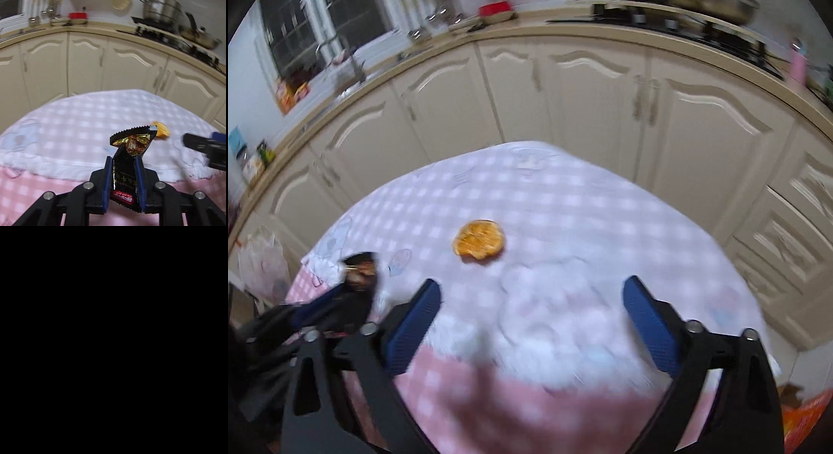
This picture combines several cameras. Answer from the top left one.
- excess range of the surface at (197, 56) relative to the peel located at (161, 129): 48cm
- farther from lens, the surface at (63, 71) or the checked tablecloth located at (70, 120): The surface at (63, 71)
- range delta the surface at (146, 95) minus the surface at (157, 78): -43cm
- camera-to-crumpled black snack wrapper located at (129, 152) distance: 12cm
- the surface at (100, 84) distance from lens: 101cm
